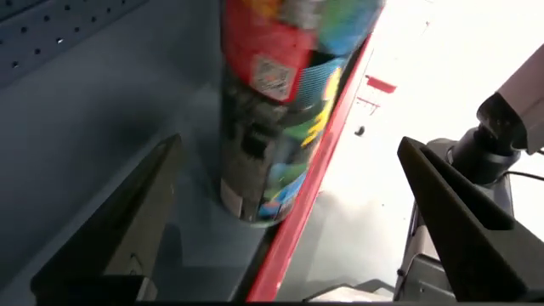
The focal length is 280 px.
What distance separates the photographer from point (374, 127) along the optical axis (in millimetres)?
1694

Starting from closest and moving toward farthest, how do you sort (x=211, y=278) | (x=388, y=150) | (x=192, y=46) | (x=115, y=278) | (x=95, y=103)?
(x=115, y=278) < (x=211, y=278) < (x=95, y=103) < (x=192, y=46) < (x=388, y=150)

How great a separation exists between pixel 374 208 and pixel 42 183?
4.525 feet

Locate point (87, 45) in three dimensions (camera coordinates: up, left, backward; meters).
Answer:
(0.132, 0.209, -0.321)

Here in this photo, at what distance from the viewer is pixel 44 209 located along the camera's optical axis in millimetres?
214

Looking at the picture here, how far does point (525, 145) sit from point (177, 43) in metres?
0.504

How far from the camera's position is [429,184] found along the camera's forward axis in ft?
0.345

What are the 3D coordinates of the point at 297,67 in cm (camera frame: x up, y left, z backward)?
(3.8, -1.2, -11.6)

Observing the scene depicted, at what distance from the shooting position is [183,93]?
298 millimetres

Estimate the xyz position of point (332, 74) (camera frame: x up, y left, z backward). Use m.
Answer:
(0.038, -0.028, -0.125)

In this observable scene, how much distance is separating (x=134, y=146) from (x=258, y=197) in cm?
13.6

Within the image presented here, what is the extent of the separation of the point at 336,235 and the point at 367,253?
159mm

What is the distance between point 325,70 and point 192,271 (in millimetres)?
165

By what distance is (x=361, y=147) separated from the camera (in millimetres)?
1591

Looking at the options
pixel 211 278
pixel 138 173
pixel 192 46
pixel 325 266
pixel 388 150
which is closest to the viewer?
pixel 138 173

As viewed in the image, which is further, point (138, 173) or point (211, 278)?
point (211, 278)

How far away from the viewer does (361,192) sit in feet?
4.692

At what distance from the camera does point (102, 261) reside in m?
0.067

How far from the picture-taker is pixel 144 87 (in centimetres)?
29.6

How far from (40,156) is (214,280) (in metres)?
0.184

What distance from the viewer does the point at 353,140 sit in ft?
5.252

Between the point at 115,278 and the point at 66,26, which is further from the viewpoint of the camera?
the point at 66,26

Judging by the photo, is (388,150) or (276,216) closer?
(276,216)
